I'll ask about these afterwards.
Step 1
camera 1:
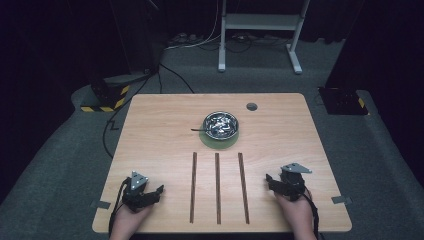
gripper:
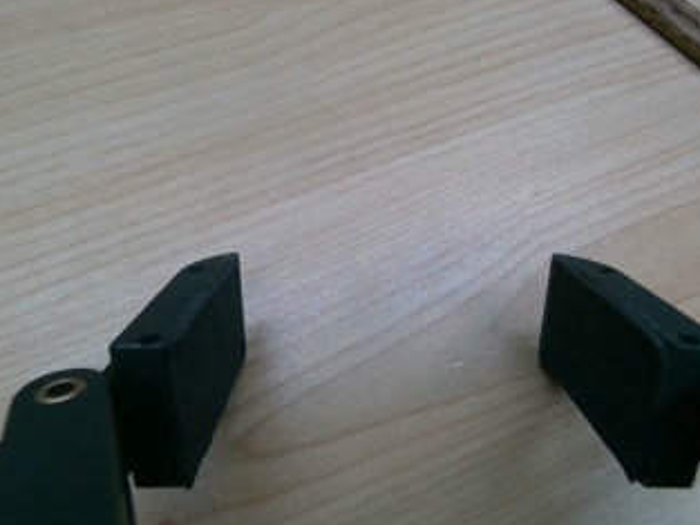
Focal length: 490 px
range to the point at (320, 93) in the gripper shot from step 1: 5.8 in
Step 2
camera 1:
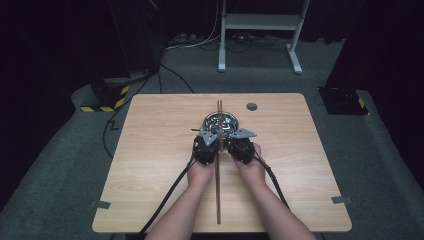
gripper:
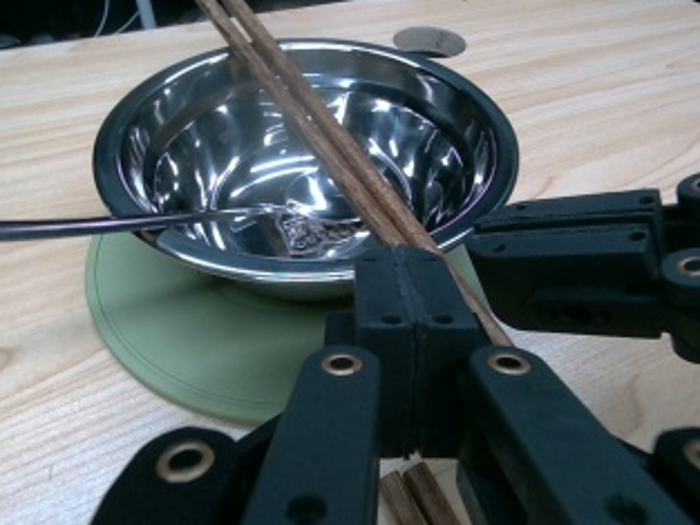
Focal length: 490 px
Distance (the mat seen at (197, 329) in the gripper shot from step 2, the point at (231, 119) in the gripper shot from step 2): 3.5 in
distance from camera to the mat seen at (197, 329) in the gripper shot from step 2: 6.4 in
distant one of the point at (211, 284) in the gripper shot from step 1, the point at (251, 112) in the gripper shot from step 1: The point at (251, 112) in the gripper shot from step 1
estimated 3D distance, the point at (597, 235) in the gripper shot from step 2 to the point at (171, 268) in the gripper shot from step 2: 5.6 in
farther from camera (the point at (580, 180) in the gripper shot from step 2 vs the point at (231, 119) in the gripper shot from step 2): The point at (580, 180) in the gripper shot from step 2
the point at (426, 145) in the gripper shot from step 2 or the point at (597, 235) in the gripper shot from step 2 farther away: The point at (426, 145) in the gripper shot from step 2
